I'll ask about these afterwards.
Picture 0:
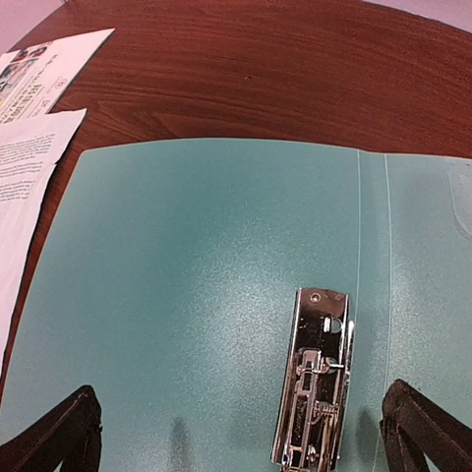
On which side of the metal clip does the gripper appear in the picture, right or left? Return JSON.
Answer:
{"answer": "left"}
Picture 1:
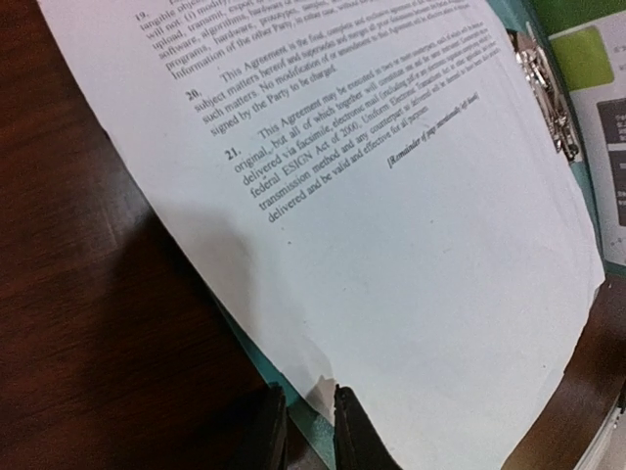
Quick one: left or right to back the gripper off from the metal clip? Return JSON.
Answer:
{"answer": "left"}
